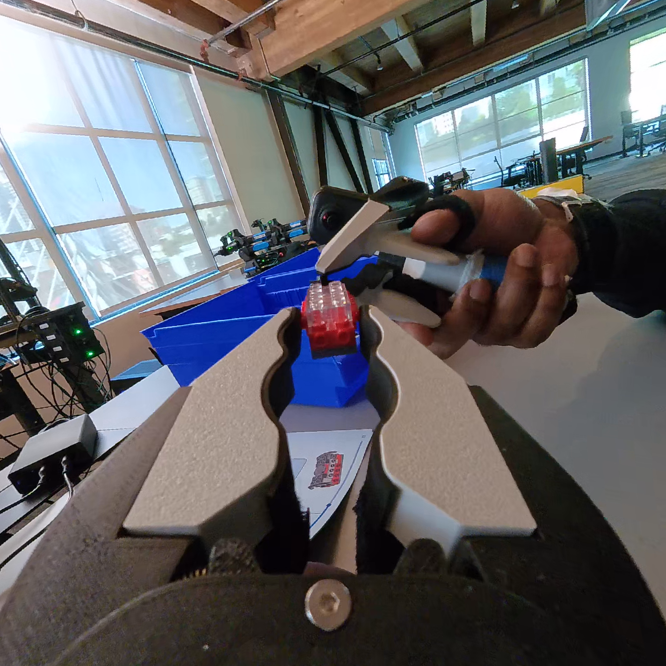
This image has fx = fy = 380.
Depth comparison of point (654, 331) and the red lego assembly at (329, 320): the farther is point (654, 331).
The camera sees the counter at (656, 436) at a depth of 0.22 metres.
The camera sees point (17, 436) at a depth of 2.02 metres.
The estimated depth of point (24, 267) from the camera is 2.47 metres.
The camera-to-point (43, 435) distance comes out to 0.45 metres.
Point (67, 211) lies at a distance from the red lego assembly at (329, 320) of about 3.42 metres.
